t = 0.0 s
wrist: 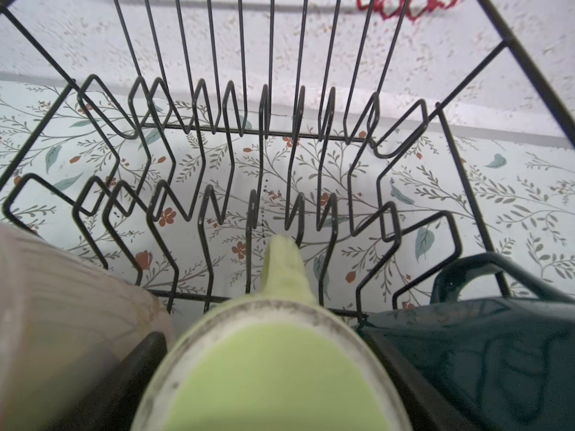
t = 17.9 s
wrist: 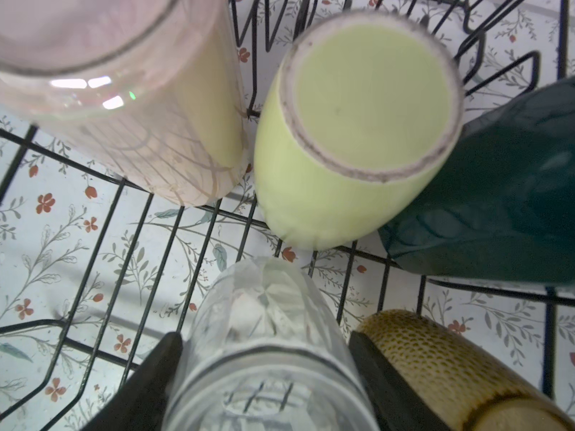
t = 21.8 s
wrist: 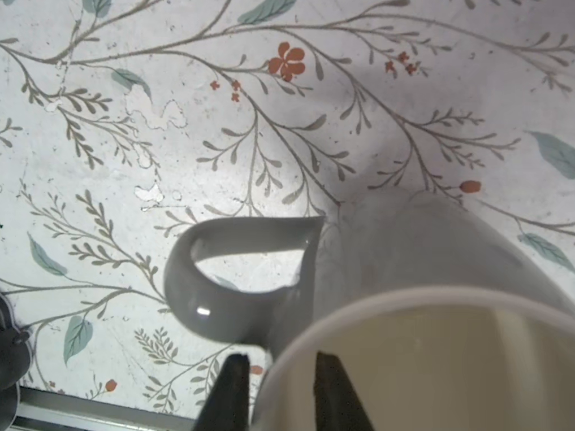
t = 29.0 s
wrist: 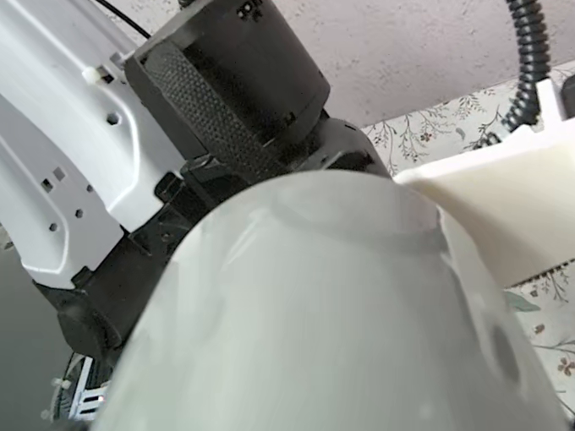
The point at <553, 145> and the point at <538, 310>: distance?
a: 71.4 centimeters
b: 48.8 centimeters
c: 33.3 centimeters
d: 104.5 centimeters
c: 33.3 centimeters
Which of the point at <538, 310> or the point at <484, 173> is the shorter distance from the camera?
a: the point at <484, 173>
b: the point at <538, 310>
a: the point at <484, 173>
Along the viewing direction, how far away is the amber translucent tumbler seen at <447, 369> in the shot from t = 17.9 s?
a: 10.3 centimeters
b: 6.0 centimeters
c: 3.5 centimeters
a: 10.3 centimeters
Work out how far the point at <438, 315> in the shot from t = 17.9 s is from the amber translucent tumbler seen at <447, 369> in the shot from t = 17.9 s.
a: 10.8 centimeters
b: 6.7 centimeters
a: 10.8 centimeters
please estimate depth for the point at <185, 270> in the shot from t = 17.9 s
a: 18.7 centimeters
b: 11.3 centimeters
a: 18.7 centimeters
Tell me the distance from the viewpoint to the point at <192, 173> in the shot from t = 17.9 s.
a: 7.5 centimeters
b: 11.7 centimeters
b: 11.7 centimeters
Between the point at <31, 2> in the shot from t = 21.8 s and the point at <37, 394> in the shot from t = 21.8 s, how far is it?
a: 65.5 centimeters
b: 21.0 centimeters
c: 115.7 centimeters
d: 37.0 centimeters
b: 21.0 centimeters
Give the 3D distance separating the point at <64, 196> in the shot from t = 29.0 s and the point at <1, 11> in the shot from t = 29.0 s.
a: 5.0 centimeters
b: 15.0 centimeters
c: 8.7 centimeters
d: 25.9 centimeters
b: 15.0 centimeters
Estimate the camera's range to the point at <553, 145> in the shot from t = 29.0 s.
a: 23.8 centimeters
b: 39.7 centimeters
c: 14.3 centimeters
c: 14.3 centimeters
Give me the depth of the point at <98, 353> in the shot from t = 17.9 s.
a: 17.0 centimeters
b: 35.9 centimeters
a: 17.0 centimeters
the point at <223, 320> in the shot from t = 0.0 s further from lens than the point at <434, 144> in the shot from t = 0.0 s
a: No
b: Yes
a: No
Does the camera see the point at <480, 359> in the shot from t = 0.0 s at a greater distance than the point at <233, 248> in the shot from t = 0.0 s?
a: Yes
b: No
b: No
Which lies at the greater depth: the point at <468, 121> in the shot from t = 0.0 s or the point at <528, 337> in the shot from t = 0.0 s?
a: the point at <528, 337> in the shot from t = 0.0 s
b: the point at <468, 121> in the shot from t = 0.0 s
b: the point at <468, 121> in the shot from t = 0.0 s
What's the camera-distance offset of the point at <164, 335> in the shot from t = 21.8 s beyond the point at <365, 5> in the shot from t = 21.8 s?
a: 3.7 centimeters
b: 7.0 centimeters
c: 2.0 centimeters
b: 7.0 centimeters
